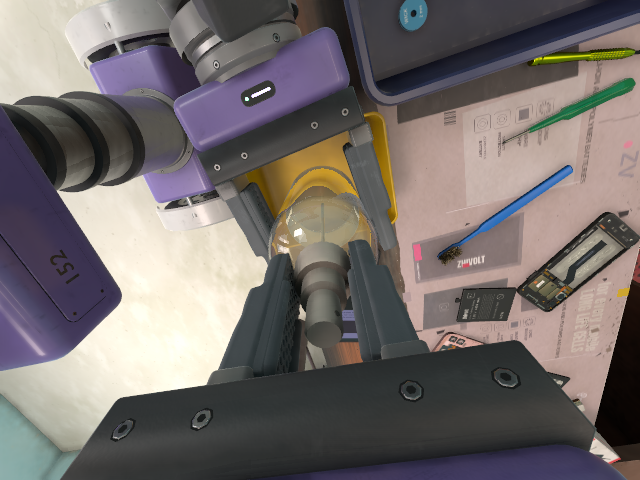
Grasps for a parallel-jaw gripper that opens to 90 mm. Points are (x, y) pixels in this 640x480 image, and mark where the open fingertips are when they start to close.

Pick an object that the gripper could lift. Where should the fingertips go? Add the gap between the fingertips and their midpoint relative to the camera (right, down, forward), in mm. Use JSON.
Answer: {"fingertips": [[560, 97], [564, 128]], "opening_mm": 36, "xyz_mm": [274, -143, 320]}

